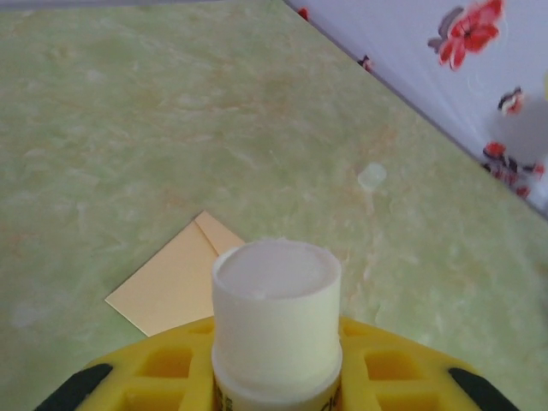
### In this picture, how far from the camera is the point at column 128, row 219?
The depth is 271 mm.

### Estimate the distance between the camera and the uncapped glue stick @ column 276, row 317.
Roughly 54 mm from the viewpoint.

### Depth of the point at column 390, row 71 from the viewer?
Depth: 657 mm.

### Of the point at column 482, row 312 and the point at column 476, row 20, which one is farther from the camera?
It would be the point at column 476, row 20.

### what is distance between the uncapped glue stick @ column 276, row 317 and the point at column 390, row 71
704 mm or so.

